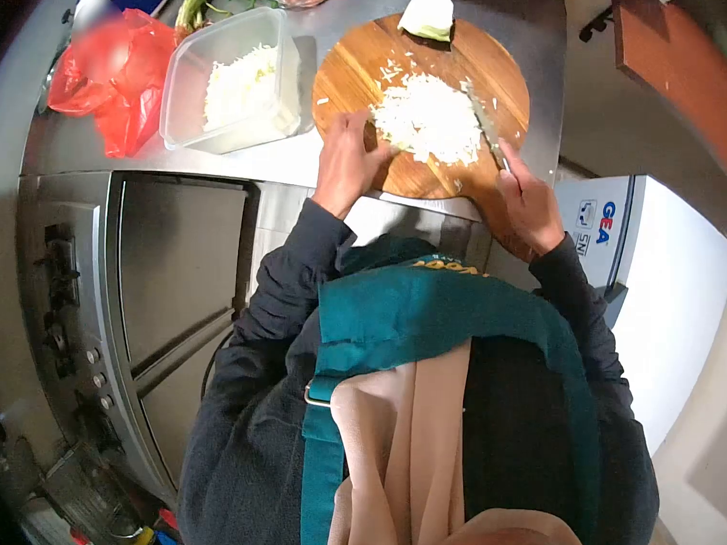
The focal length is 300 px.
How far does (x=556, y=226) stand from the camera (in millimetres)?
278

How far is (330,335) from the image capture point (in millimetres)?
220

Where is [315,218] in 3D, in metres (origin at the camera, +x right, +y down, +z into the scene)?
(-0.053, -0.059, 0.317)

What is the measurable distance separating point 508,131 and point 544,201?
0.148 metres

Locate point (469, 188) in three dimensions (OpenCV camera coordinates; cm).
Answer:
(14.2, -11.6, 37.5)

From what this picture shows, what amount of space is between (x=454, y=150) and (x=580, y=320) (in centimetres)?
27.3

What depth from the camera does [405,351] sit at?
0.193 m

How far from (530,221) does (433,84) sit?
9.25 inches

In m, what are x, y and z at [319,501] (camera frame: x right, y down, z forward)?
(-0.029, 0.125, 0.126)

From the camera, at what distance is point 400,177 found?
37.9cm

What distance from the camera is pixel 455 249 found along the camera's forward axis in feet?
3.936

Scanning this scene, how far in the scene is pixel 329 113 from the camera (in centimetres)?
37.2

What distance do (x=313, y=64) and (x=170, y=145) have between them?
0.249 metres

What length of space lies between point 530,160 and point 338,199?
0.303m

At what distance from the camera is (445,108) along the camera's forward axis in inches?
13.88

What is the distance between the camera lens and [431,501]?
4.16 inches

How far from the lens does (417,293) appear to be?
234 mm
